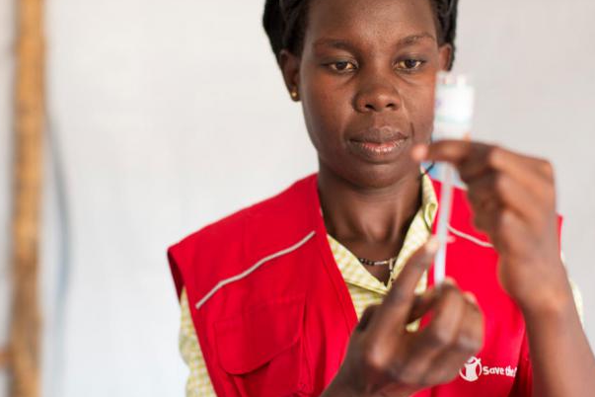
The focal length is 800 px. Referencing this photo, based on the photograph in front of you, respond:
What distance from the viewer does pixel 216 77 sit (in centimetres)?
219

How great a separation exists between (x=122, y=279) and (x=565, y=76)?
1.25 m

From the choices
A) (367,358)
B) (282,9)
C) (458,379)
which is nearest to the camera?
(367,358)

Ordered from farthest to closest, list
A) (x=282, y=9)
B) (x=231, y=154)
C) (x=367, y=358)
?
(x=231, y=154)
(x=282, y=9)
(x=367, y=358)

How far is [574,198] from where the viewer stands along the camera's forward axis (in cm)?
183

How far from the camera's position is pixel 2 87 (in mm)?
2262

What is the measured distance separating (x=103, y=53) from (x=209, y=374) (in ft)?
4.56

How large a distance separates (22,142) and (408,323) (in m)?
1.77

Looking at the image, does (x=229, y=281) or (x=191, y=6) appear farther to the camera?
(x=191, y=6)

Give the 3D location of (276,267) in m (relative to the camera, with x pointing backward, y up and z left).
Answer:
(-1.05, -0.09, 0.03)

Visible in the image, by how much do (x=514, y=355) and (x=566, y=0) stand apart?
117 cm

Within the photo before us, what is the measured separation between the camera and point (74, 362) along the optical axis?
7.24ft

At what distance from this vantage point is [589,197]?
182cm

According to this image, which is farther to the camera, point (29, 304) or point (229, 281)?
point (29, 304)

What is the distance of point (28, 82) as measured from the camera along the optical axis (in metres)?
2.19

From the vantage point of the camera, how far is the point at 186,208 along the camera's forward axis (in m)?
2.20

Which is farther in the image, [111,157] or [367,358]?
[111,157]

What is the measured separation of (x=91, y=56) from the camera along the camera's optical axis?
218 cm

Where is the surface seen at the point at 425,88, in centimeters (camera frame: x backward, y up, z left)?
(-93, 13, -15)

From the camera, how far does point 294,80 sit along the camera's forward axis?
3.64ft

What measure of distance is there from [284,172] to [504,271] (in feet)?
4.98

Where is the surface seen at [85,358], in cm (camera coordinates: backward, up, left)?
(-220, -44, 59)

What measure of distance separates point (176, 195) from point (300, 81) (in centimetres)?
119
